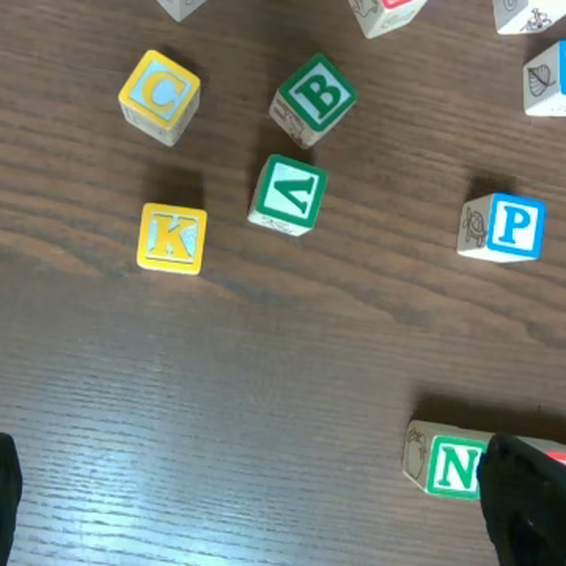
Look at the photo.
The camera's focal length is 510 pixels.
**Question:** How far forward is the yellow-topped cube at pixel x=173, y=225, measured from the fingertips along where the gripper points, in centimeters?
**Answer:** 15.8 cm

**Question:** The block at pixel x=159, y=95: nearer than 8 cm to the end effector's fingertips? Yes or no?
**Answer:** no

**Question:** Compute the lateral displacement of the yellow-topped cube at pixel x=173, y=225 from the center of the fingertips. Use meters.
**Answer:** 0.033 m to the left

